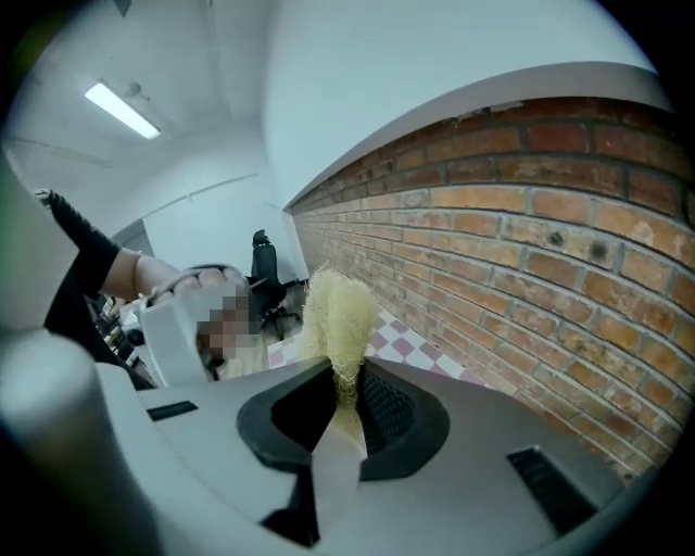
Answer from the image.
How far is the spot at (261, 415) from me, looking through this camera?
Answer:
The camera sees the spot at (261, 415) at a depth of 44 millimeters.
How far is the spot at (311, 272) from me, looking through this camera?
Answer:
The camera sees the spot at (311, 272) at a depth of 2720 millimeters.
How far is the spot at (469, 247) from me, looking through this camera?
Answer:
The camera sees the spot at (469, 247) at a depth of 341 millimeters.
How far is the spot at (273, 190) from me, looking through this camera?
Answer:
The camera sees the spot at (273, 190) at a depth of 2516 millimeters.
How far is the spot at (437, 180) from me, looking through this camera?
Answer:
The camera sees the spot at (437, 180) at a depth of 353 millimeters.
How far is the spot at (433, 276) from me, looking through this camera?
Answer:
The camera sees the spot at (433, 276) at a depth of 477 millimeters.
